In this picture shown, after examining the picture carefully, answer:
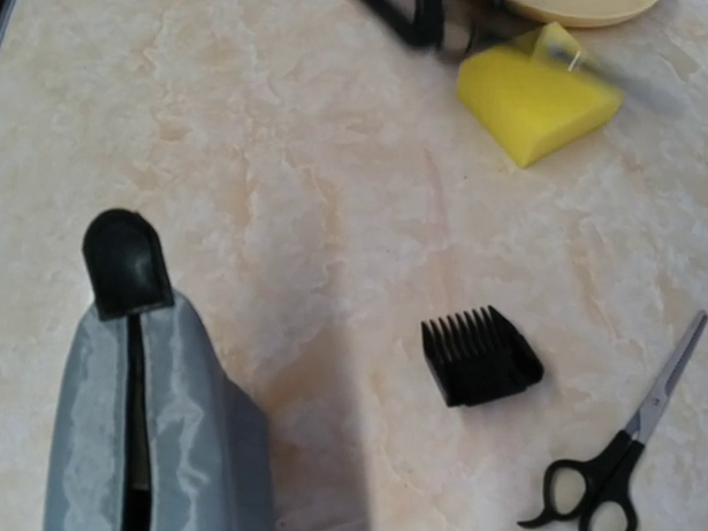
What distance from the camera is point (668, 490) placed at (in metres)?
0.271

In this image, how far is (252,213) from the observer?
1.079ft

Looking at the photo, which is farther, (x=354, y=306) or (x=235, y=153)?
(x=235, y=153)

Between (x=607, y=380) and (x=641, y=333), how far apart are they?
0.121ft

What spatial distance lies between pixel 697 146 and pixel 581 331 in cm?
17.3

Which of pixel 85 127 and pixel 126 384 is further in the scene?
pixel 85 127

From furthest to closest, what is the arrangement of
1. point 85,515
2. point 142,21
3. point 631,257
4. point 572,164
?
point 142,21 > point 572,164 > point 631,257 > point 85,515

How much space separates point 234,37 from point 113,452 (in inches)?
11.87

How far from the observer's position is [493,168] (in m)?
0.349

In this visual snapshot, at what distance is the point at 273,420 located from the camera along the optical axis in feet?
0.921

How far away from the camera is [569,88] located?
13.41 inches

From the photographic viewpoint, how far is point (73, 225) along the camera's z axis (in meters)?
0.322

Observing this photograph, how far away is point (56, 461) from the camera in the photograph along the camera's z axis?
0.602ft

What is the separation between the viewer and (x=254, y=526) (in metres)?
0.237

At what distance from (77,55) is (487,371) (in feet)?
1.121

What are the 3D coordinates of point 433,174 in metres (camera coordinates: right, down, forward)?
(0.047, -0.054, 0.345)

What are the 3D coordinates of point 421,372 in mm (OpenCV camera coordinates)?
(34, 54, 294)

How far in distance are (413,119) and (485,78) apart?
51 millimetres

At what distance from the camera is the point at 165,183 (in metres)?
0.335

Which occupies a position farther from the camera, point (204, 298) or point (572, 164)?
point (572, 164)

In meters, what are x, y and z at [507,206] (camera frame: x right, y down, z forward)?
(0.090, -0.034, 0.338)

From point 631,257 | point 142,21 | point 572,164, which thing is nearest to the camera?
point 631,257

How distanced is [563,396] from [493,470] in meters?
0.054
